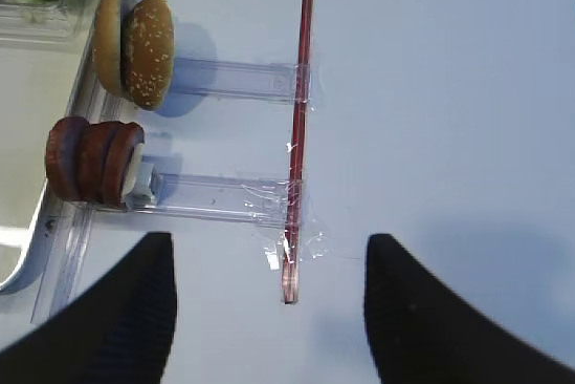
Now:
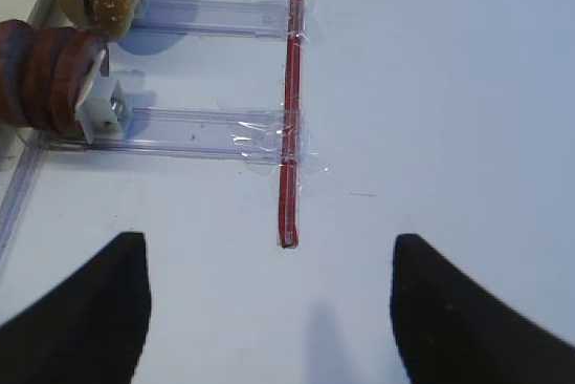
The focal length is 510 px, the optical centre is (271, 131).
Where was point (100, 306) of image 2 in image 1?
on the gripper
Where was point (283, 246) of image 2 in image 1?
[285, 302]
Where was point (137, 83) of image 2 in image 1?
[166, 146]
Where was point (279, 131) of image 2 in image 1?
[284, 199]
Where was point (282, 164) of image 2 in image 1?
[286, 229]
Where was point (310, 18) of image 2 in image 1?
[315, 80]
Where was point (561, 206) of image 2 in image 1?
[509, 273]
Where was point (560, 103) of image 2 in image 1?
[523, 175]
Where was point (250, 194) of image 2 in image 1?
[260, 256]
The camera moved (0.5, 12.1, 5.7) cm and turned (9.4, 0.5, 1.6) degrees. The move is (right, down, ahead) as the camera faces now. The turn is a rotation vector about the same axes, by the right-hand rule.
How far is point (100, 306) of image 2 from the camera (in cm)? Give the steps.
In image 1: it moves with the camera, so can't triangulate
Depth ≈ 8.9 cm
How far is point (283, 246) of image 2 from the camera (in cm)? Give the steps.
In image 1: (285, 302)
Lens distortion: small
Corrected for the turn = (285, 302) rotated by (-9.4, -0.5, -1.6) degrees = (288, 401)
Parallax in y = 401 - 246 = 155 px
Pixels from centre = 401 - 131 = 270 px
Depth = (focal length * move down - pixels from centre * move ahead) / parallax = (510 * 12.1 - 270 * 5.7) / 155 = (6171 - 1539) / 155 = 4632 / 155 = 29.9 cm
